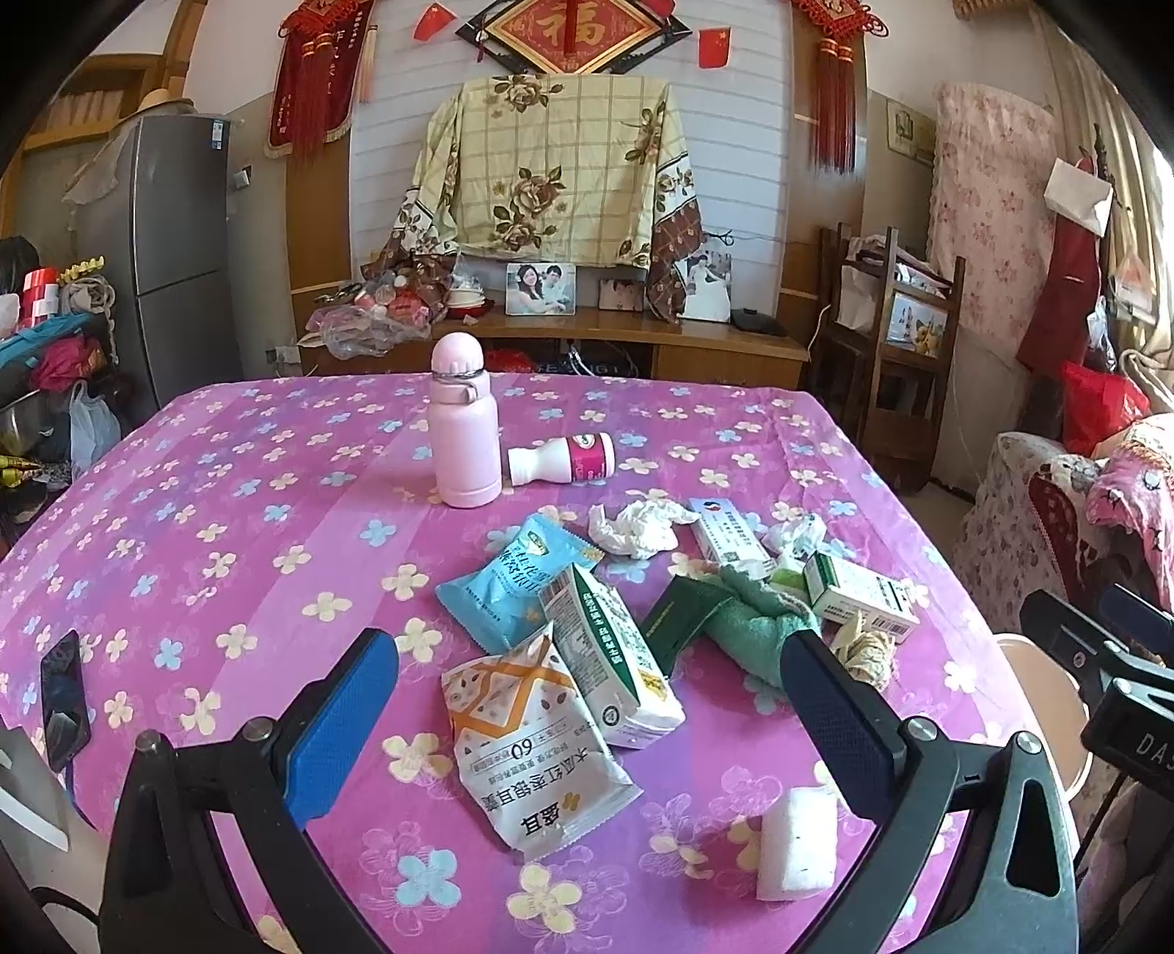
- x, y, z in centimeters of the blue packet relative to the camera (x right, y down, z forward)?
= [-5.2, 5.6, 32.6]
